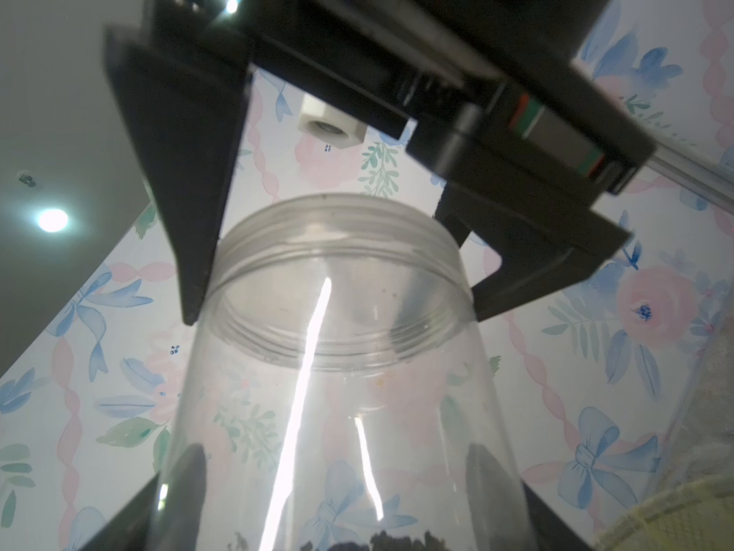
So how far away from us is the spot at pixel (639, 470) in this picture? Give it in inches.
19.9

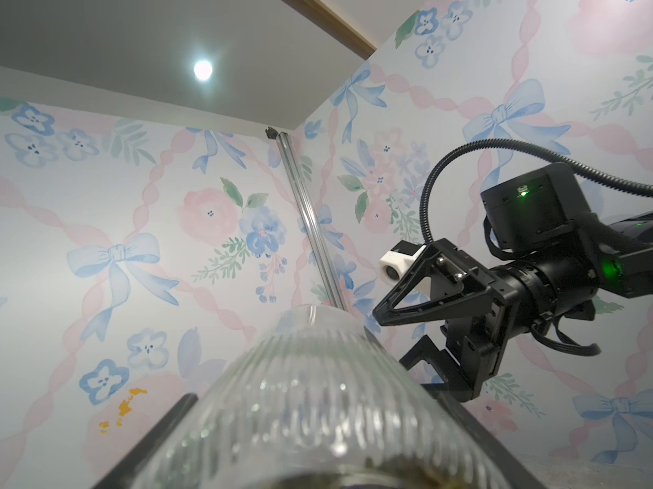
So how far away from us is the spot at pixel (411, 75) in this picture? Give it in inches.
25.7

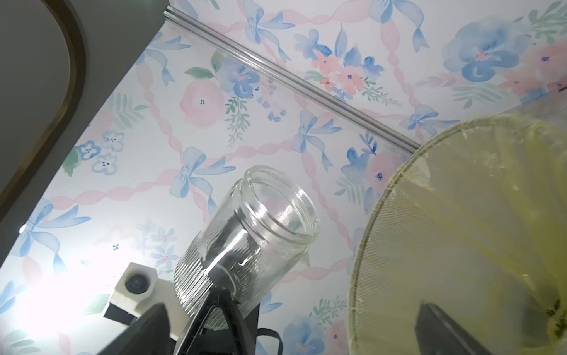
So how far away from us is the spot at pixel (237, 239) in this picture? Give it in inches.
8.3

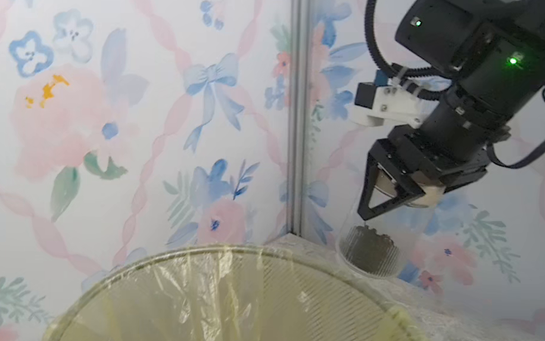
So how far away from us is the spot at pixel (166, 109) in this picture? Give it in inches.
28.2

